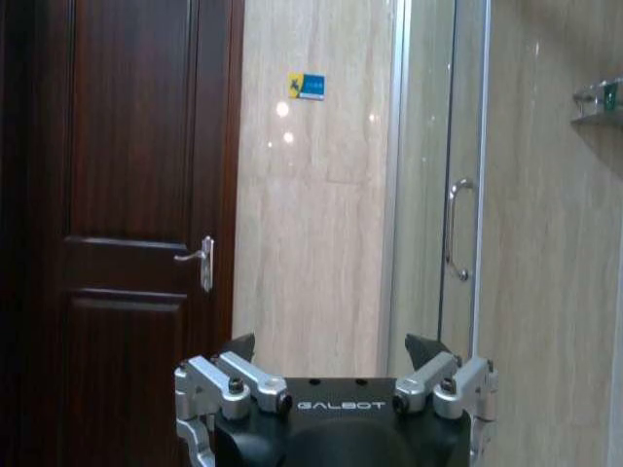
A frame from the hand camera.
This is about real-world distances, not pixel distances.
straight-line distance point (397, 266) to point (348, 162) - 0.317 metres.
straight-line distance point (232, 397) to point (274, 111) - 1.028 metres.
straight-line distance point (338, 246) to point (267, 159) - 0.333 metres.
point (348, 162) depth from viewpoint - 1.096 metres.
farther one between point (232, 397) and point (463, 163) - Point (463, 163).
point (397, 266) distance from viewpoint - 1.078 metres.
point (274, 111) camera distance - 1.076 metres.
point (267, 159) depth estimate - 1.074 metres.
